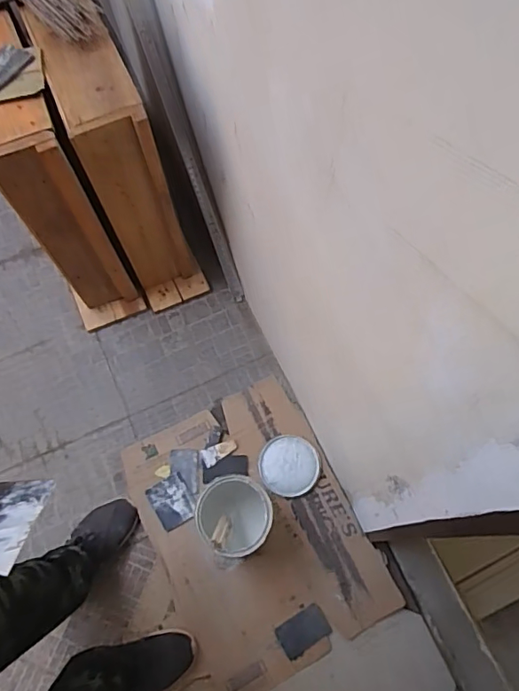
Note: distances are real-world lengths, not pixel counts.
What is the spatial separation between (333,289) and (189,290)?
642mm

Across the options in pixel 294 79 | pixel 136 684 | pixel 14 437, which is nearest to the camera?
pixel 294 79

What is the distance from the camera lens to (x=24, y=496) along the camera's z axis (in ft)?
2.314

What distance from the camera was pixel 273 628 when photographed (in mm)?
1249

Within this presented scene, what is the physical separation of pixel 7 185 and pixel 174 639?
1073mm

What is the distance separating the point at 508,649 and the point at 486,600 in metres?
0.134

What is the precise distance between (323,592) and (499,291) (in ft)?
3.540

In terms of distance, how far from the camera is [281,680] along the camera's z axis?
122.5cm

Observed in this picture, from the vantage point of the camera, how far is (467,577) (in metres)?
1.397

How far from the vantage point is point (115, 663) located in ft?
3.660

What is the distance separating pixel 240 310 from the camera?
1571mm

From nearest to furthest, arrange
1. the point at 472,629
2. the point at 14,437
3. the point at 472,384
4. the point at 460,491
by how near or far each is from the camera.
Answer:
the point at 472,384, the point at 460,491, the point at 472,629, the point at 14,437

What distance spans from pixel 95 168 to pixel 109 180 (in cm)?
4.3

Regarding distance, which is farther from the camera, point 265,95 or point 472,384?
point 265,95

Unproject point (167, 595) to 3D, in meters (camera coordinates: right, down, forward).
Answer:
(-0.235, 0.635, 1.308)

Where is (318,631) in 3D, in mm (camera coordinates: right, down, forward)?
(141, 687, 1241)

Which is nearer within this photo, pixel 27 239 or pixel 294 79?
pixel 294 79

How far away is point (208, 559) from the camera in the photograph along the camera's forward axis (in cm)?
130.3

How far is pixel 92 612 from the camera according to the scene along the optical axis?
4.181 ft

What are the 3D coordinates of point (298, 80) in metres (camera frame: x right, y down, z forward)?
(0.071, -0.481, 0.921)

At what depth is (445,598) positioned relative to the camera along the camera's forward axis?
1270 mm

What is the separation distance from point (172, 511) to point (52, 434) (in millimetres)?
417
